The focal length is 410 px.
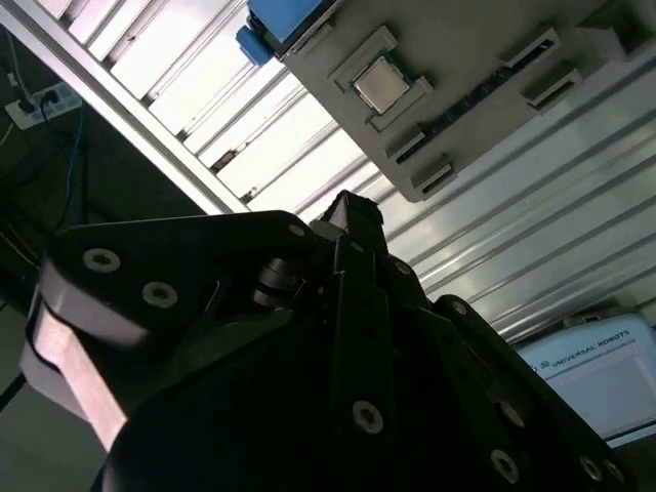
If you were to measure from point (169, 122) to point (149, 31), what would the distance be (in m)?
0.072

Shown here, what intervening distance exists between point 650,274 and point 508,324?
147 mm

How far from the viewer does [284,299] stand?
0.117 metres

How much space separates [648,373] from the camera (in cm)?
44.1

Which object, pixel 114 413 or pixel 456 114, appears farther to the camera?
pixel 456 114

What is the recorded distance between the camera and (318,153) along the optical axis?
1.196 feet

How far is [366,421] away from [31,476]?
5.625 feet

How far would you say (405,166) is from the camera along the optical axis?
35.7 cm

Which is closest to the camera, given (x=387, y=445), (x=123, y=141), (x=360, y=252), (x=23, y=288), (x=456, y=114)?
(x=387, y=445)

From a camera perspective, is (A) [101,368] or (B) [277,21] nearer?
(A) [101,368]

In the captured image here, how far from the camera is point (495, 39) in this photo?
11.96 inches

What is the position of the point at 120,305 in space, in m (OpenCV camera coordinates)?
(-0.037, 0.011, 0.073)

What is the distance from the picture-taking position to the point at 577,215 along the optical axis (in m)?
0.382

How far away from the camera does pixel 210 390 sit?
0.066 metres

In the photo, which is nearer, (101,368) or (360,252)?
(101,368)

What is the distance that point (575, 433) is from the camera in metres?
0.094

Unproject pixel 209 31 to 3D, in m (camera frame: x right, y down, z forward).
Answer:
(-0.092, -0.167, 0.318)

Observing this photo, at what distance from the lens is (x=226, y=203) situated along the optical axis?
394 millimetres

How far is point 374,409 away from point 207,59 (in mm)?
330

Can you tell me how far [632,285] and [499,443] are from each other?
452 millimetres

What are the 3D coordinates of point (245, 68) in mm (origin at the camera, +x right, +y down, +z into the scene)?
(-66, -143, 330)

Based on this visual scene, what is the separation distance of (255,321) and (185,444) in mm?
34

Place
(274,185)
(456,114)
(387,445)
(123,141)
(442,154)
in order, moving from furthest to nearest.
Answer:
(123,141) > (274,185) > (442,154) > (456,114) > (387,445)
